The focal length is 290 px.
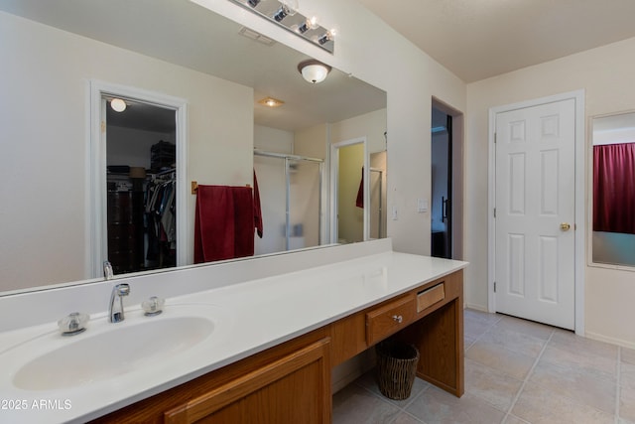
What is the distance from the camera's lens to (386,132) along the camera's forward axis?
199 cm

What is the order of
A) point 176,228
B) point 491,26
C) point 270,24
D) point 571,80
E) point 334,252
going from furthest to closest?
point 571,80
point 491,26
point 334,252
point 270,24
point 176,228

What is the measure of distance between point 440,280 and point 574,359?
4.94 ft

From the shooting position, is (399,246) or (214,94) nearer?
(214,94)

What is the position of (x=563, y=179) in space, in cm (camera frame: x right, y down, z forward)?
(210, -28, 246)

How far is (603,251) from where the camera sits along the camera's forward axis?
91.9 inches

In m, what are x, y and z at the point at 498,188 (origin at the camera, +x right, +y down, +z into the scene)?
(1.77, -0.23, 2.82)

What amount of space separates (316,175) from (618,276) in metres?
2.56

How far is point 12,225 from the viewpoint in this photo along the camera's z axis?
0.81 meters

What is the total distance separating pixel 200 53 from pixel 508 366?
2572 millimetres

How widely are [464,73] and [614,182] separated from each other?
152 centimetres

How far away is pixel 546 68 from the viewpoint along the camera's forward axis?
8.36ft

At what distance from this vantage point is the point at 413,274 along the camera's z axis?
1.42 meters

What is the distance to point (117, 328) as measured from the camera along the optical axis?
0.83 meters

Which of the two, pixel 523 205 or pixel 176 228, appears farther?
pixel 523 205

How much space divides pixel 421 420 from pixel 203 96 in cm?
187

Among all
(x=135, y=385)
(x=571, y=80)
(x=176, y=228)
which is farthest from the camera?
(x=571, y=80)

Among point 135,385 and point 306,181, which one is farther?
point 306,181

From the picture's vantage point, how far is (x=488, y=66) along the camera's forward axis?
2607mm

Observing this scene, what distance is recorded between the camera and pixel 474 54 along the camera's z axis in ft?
7.86

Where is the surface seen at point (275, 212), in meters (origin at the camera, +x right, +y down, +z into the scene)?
(-0.21, 0.00, 1.44)

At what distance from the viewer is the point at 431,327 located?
5.83 ft

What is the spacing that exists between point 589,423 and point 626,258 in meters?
1.49
